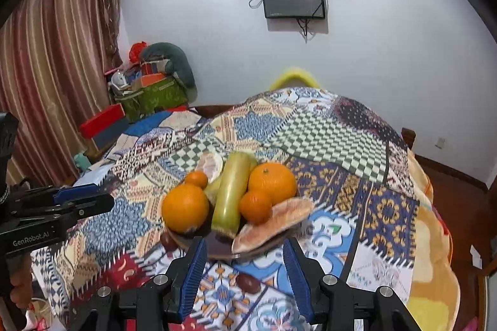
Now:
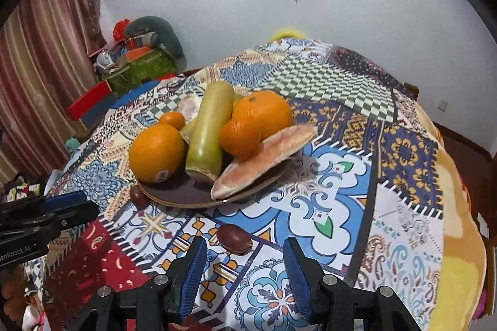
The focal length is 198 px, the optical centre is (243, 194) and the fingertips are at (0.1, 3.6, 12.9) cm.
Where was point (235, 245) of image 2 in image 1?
[249, 288]
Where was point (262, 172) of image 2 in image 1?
[270, 236]
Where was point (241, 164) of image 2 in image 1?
[254, 227]
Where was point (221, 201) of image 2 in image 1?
[239, 255]
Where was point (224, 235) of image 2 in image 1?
[240, 281]
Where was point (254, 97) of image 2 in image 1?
[267, 169]
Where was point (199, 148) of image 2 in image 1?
[223, 213]
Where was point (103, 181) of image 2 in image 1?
[130, 220]
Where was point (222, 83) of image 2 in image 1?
[241, 154]
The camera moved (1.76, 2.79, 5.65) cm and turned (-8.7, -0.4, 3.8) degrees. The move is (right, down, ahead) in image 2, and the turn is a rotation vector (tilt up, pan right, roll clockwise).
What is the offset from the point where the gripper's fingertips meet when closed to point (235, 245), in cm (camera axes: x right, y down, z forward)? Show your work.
In image 1: (249, 288)
Lens distortion: small
With the camera's turn undone = (249, 288) rotated by (8.7, 0.4, -3.8) degrees = (255, 253)
Disparity in x = 255 - 235 = 20 px
Pixels from centre = 255 - 243 = 12 px
Depth = (focal length × move right - pixels from centre × move ahead) / disparity = (198 × 1.76 - 12 × 5.65) / 20 = (348.48 - 67.8) / 20 = 280.68 / 20 = 14.0 cm
Right of the camera = (x - centre x) × depth / focal length = (235 - 243) × 14.0 / 198 = -0.6 cm
Down from the camera = (y - centre y) × depth / focal length = (245 - 194) × 14.0 / 198 = 3.6 cm
From the fingertips = (right, down, depth) - fingertips = (-0.6, 3.6, 14.0) - (0.1, 3.6, 12.9) = (-0.7, 0.0, 1.1) cm
Between the fingers? maybe
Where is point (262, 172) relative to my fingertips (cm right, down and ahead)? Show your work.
In image 1: (270, 236)
Lens distortion: small
With the camera's turn undone = (270, 236) rotated by (8.7, 0.4, -3.8) degrees = (273, 204)
Disparity in y = 204 - 172 = 32 px
Pixels from centre = 204 - 194 = 10 px
Depth = (focal length × move down - pixels from centre × move ahead) / disparity = (198 × 2.79 - 10 × 5.65) / 32 = (552.42 - 56.5) / 32 = 495.92 / 32 = 15.5 cm
Right of the camera = (x - centre x) × depth / focal length = (262 - 243) × 15.5 / 198 = 1.5 cm
Down from the camera = (y - centre y) × depth / focal length = (172 - 194) × 15.5 / 198 = -1.7 cm
From the fingertips = (right, down, depth) - fingertips = (1.5, -1.7, 15.5) - (0.1, 3.6, 12.9) = (1.4, -5.3, 2.6) cm
Between the fingers? no
